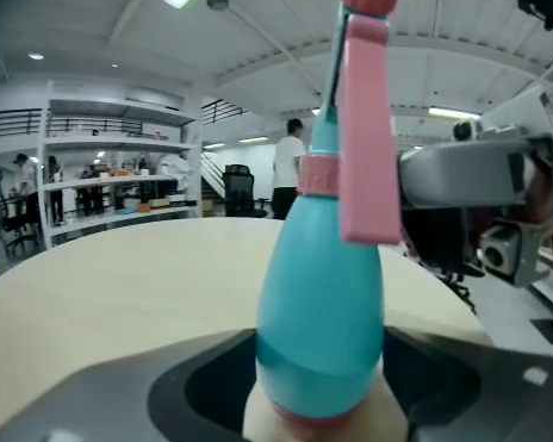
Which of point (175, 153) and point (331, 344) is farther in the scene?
point (175, 153)

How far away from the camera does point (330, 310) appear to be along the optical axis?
0.250 ft

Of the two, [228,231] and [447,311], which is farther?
[228,231]

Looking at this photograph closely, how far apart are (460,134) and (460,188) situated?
0.282ft

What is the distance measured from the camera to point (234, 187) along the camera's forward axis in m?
2.74

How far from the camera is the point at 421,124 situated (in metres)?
3.25

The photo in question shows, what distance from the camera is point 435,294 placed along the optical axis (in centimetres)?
19.6

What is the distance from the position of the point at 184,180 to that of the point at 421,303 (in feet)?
8.77

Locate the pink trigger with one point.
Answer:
(366, 137)

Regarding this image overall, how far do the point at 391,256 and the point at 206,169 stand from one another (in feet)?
23.41

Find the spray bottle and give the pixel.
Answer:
(318, 293)

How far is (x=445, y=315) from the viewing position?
0.492 feet

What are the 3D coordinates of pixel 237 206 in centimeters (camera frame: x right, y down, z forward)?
(-59.3, -22.1, 280.3)

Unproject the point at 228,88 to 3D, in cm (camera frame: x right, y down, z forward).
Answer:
(-102.0, -255.8, 318.6)

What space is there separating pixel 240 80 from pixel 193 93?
0.81 m

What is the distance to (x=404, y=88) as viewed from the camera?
2.29 metres

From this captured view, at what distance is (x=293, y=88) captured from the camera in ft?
10.39

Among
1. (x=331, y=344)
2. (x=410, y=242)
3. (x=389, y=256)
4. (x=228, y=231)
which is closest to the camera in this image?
(x=331, y=344)

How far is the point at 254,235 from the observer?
1.759 ft
